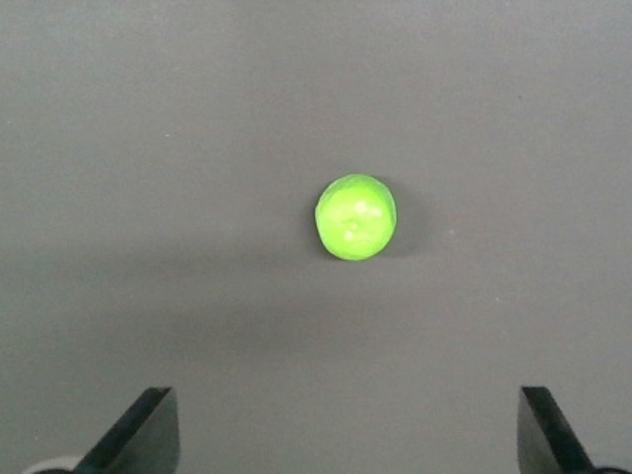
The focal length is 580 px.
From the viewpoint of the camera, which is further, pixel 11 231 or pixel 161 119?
pixel 11 231

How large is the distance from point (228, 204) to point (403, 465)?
0.345 m

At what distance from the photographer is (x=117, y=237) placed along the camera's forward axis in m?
0.608

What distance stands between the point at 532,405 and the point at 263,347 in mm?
509

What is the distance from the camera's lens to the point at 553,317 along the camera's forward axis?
58.7cm

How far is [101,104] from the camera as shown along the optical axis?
0.572 m

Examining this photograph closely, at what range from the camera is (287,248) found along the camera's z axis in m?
0.594

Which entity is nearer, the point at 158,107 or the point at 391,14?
the point at 391,14

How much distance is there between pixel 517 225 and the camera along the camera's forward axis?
56.4 cm

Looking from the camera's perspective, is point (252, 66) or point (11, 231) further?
point (11, 231)

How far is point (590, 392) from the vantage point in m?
0.606

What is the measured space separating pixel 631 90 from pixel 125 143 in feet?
1.610

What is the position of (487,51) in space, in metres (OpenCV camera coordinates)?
(0.160, -0.174, 0.522)

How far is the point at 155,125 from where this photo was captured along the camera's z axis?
22.55 inches

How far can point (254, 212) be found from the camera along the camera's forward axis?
0.587m

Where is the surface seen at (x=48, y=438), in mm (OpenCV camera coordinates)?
(-291, 221, 680)

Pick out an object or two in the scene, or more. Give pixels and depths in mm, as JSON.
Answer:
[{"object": "apple", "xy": [355, 216], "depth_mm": 512}]

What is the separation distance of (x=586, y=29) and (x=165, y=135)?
41.2cm
